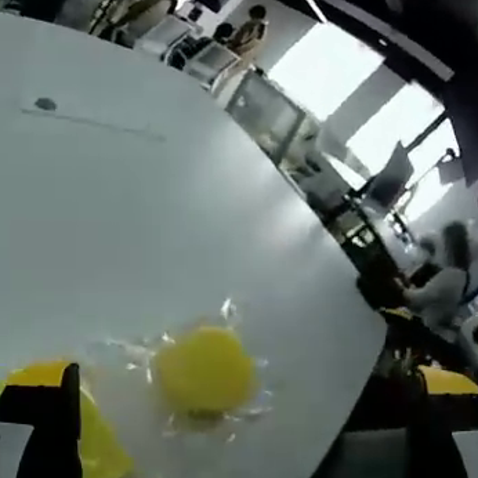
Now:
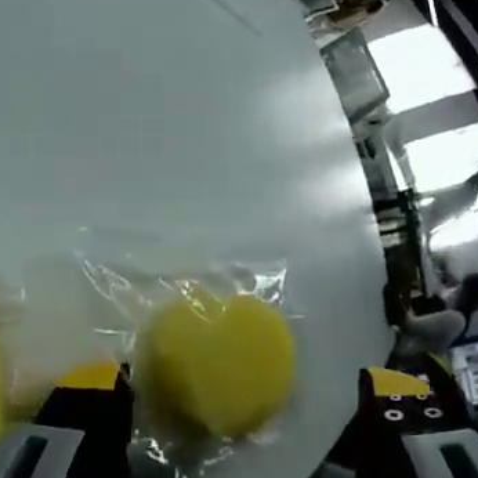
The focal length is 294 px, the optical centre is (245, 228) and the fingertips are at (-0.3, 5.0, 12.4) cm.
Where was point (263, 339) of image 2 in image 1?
[219, 347]
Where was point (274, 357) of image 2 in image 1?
[231, 356]
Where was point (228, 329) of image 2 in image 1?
[194, 349]
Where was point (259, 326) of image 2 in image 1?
[214, 340]
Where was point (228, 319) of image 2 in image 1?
[192, 342]
